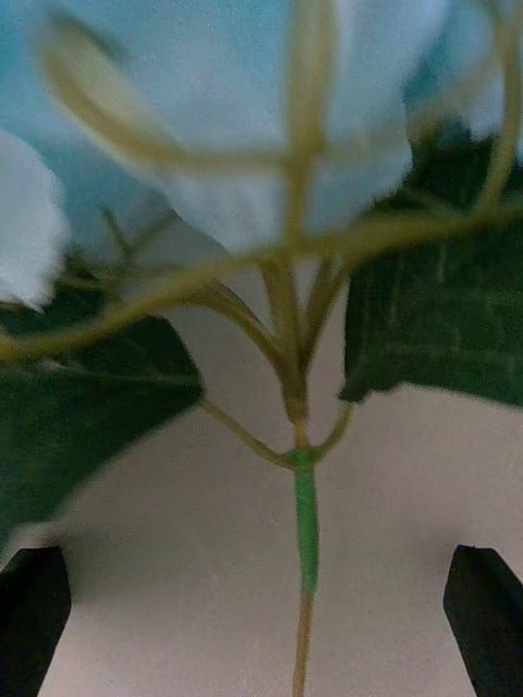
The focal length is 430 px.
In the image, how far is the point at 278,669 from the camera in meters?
0.12

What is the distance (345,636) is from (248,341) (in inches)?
3.39

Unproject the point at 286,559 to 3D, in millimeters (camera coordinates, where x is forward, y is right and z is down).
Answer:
(108, 7, 54)

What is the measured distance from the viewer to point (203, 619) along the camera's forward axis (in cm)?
11.0

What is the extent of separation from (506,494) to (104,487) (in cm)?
10.0

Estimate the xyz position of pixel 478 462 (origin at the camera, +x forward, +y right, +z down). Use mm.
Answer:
(106, 55, 28)

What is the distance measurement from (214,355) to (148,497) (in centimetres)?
3.9

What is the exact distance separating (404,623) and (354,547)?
0.03m

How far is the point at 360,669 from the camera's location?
0.12m

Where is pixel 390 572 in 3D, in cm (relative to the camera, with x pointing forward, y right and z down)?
(11.1, 3.4, 5.9)

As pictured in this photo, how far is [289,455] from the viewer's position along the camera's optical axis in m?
0.10

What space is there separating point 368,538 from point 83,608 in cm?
7.5

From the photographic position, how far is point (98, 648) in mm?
110

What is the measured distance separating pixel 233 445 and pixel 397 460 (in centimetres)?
4.0

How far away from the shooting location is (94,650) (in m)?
0.11

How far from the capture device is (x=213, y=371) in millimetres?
94

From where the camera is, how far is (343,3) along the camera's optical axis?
0.08m

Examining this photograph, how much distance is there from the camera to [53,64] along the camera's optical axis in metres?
0.08
